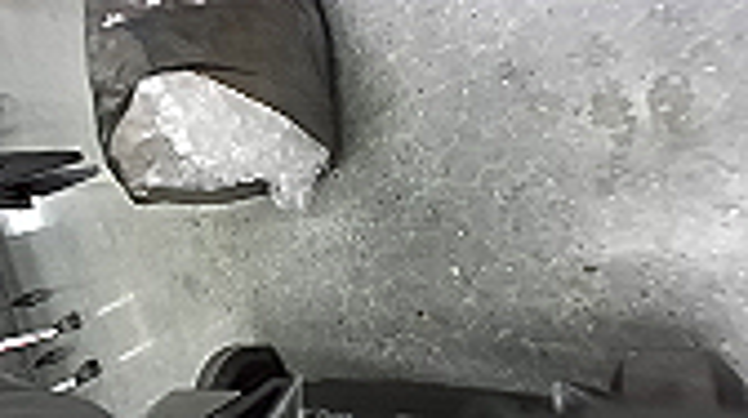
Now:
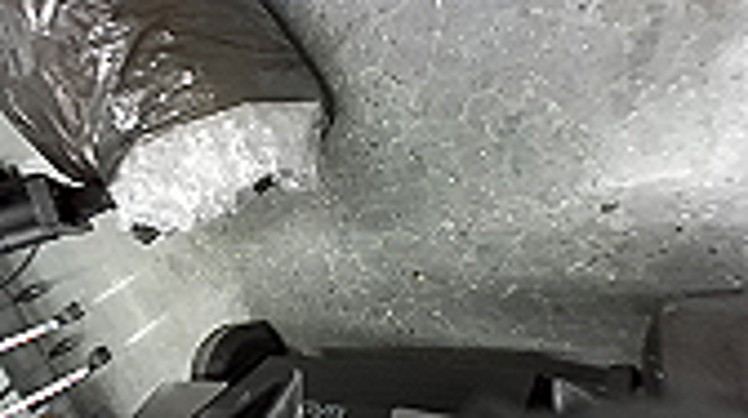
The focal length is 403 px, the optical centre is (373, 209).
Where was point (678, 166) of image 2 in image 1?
[646, 241]
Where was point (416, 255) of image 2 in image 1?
[422, 296]
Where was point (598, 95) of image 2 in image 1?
[586, 178]
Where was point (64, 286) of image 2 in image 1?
[67, 296]
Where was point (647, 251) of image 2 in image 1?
[620, 309]
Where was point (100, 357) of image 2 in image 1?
[89, 371]
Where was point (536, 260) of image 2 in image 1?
[527, 308]
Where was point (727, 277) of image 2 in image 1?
[683, 337]
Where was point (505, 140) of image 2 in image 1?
[509, 204]
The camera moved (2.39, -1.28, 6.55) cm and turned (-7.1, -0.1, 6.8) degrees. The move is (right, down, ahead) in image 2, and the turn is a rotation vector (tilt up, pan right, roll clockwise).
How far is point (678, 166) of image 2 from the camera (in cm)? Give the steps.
Match in image 1: (646, 241)
Lens distortion: small
Corrected for the turn = (646, 241) rotated by (7.1, 0.1, -6.8) degrees = (647, 158)
Parallax in x = 647 − 678 = -31 px
Pixels from centre = 647 − 373 = 274 px
Depth = (focal length × move right − pixels from centre × move ahead) / parallax = (403 × 2.39 − 274 × 6.55) / (-31) = (963.17 − 1794.7) / (-31) = -831.53 / (-31) = 26.8 cm
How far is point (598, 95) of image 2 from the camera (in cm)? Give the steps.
Match in image 1: (586, 178)
Lens distortion: small
Corrected for the turn = (586, 178) rotated by (7.1, 0.1, -6.8) degrees = (583, 101)
Parallax in x = 583 − 598 = -15 px
Pixels from centre = 583 − 373 = 210 px
Depth = (focal length × move right − pixels from centre × move ahead) / parallax = (403 × 2.39 − 210 × 6.55) / (-15) = (963.17 − 1375.5) / (-15) = -412.33 / (-15) = 27.5 cm
